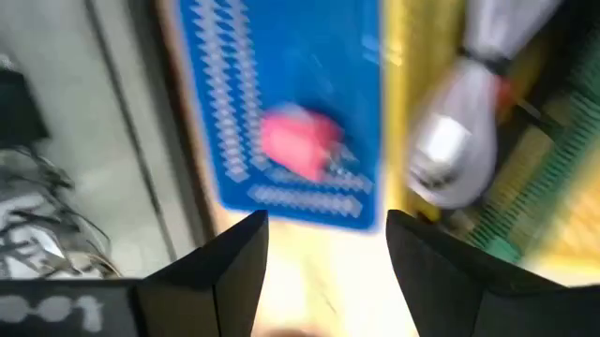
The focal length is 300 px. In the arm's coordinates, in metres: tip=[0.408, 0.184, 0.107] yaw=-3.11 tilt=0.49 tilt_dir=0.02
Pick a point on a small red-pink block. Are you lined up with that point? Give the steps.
Small red-pink block: at (300, 140)
Going straight down, the gripper lands at: (376, 172)
Gap right in the picture ≈ -0.054 m
Gap up in the picture ≈ 0.009 m
Picture right, in the arm's axes = (cos(yaw), sin(yaw)) = (cos(-3.11), sin(-3.11)) = (-1.000, -0.032)
Picture up, in the arm's axes = (-sin(yaw), cos(yaw)) = (0.032, -1.000)
Move = gap right × picture right + gap up × picture up = -0.054 × (-1.000, -0.032) + 0.009 × (0.032, -1.000) = (0.054, -0.007) m
Goal = tip + move = (0.408, 0.184) + (0.054, -0.007) = (0.462, 0.177) m
Distance to move = √(0.054² + (-0.007)²) = 0.054 m
Lined up (within 0.02 m)? 0.054 ≥ 0.02, so no
